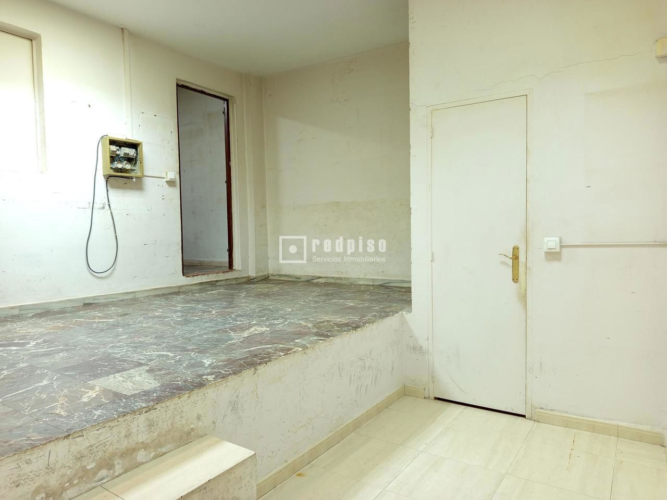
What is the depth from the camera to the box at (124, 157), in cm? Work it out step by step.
Edges: (101, 155), (143, 155)
Real size parallel to the image plane ≈ 39.0 cm
Size in pixels = 143 - 101 = 42 px
Focal length ≈ 460 px
Distance = focal length * real size / size in pixels = 460 * 39.0 / 42 = 427.1 cm
